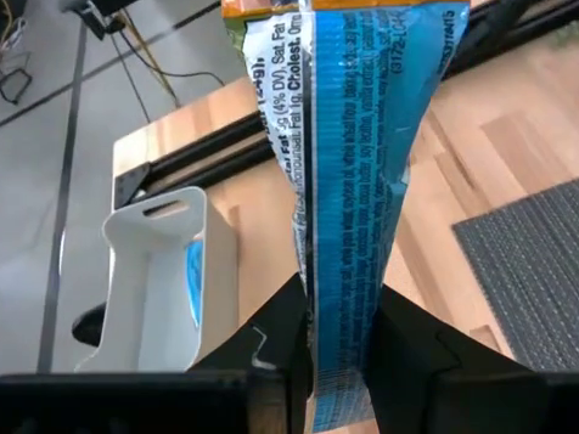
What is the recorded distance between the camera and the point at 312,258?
2.90 inches

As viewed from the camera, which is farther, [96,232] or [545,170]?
[96,232]

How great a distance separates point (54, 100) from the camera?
8.591 ft

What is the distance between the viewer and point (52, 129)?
8.050 feet

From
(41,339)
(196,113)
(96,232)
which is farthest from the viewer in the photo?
(96,232)

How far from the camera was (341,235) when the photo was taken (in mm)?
72

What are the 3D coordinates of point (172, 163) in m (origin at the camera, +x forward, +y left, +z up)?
(0.560, 0.166, 0.076)

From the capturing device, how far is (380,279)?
0.258 feet

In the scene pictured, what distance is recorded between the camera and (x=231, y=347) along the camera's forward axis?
0.214 ft

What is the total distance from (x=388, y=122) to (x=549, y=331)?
13.08 inches

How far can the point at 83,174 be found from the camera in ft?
6.952

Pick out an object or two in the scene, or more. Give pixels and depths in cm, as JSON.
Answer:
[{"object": "blue foil-wrapped granola bar", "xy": [353, 181], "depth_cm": 6.7}]

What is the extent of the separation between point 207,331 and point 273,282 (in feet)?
0.324

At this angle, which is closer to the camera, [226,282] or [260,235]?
[226,282]

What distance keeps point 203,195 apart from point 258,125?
159 millimetres

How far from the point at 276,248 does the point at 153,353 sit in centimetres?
18.0

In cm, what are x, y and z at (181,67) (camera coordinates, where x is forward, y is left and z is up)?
(224.9, 61.0, 84.9)

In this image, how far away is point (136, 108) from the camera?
2.217m
